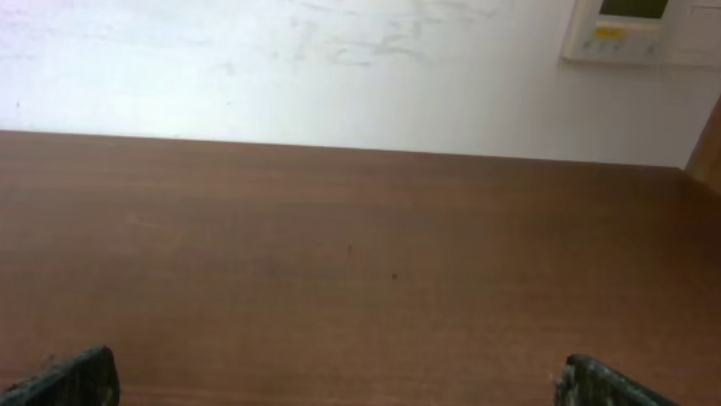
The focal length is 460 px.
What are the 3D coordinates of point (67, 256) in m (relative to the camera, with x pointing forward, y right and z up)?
(0.370, -0.243, -0.044)

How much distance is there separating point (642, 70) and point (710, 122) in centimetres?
13.9

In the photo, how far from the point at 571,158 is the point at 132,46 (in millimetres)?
599

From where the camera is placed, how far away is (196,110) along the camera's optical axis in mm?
580

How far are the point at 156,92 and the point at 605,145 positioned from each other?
2.003 ft

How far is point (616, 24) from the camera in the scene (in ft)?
1.875

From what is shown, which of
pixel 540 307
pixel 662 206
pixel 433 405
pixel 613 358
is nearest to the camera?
pixel 433 405

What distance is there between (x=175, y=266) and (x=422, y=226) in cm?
23.7

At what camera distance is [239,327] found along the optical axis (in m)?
0.324

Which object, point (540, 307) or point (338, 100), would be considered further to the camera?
point (338, 100)

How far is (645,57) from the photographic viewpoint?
0.597m

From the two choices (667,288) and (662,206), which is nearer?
(667,288)

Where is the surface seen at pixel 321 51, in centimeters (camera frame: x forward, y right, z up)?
(56.2, -4.8, 18.4)

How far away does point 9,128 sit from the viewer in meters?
0.568

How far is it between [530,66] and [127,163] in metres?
0.509

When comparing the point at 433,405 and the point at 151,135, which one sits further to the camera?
the point at 151,135

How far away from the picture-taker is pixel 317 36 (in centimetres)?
55.2

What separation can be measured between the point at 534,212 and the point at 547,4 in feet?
0.833

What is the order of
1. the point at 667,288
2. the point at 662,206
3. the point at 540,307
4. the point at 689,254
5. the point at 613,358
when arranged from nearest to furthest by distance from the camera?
the point at 613,358
the point at 540,307
the point at 667,288
the point at 689,254
the point at 662,206

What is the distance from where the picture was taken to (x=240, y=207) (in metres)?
0.463

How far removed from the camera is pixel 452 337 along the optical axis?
339 millimetres

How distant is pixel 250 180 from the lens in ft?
1.696

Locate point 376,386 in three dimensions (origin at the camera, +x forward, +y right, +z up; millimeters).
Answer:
(294, 10, -118)
